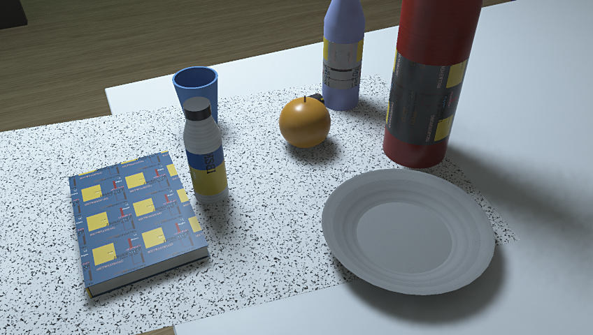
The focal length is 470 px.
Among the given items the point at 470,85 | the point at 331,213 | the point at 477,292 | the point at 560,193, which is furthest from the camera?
the point at 470,85

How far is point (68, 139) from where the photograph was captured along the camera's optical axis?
701 mm

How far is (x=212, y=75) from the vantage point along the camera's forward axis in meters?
0.695

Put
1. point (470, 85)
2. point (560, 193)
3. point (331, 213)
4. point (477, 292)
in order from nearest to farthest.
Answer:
point (477, 292) < point (331, 213) < point (560, 193) < point (470, 85)

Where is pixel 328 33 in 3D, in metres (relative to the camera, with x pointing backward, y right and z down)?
(-0.681, 0.046, -0.193)

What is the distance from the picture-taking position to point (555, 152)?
66.6 cm

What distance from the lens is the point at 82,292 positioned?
1.620ft

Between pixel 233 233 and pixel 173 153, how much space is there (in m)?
0.184

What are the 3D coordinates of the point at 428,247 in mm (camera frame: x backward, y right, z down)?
(-531, 148, 90)

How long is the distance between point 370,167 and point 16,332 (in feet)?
1.469

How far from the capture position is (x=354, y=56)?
0.695 m

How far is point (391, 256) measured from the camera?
521mm

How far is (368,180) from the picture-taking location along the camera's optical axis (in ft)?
1.951

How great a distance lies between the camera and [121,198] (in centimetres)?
57.4

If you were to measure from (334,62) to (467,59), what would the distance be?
207 millimetres

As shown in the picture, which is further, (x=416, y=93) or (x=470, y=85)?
(x=470, y=85)

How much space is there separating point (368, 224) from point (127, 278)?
0.901ft

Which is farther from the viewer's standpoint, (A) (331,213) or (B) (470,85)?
(B) (470,85)

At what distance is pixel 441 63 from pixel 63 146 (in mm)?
534

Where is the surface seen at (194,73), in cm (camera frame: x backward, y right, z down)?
(-70.4, -15.2, -14.0)

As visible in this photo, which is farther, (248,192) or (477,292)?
(248,192)

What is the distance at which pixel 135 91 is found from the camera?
2.638ft

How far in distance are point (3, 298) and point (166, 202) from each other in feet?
0.630
